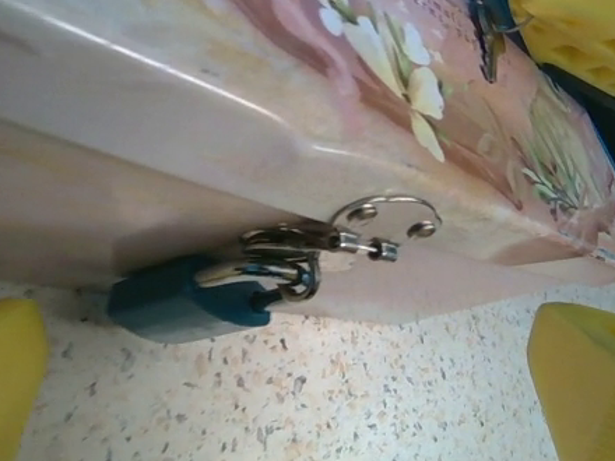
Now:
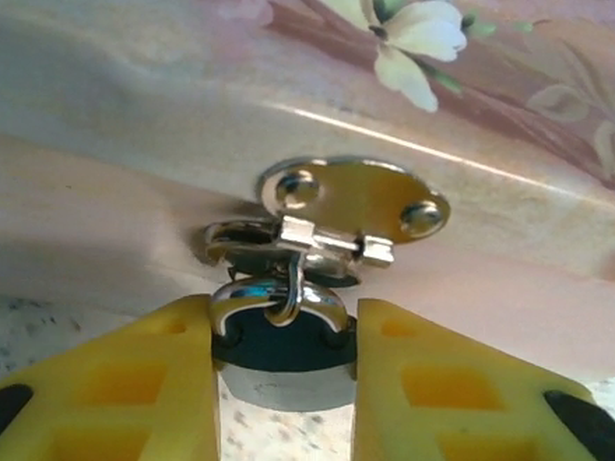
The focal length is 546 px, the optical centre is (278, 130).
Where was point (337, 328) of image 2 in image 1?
moved
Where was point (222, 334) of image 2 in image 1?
moved
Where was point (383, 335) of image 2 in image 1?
moved
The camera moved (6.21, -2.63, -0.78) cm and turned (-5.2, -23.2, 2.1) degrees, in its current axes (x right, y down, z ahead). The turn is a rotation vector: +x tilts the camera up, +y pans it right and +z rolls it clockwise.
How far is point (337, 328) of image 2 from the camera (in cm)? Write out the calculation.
Same point in image 1: it moved, so can't triangulate
Depth ~ 8.1 cm
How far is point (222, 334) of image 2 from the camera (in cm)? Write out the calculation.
Same point in image 1: it moved, so can't triangulate
Depth ~ 8.0 cm
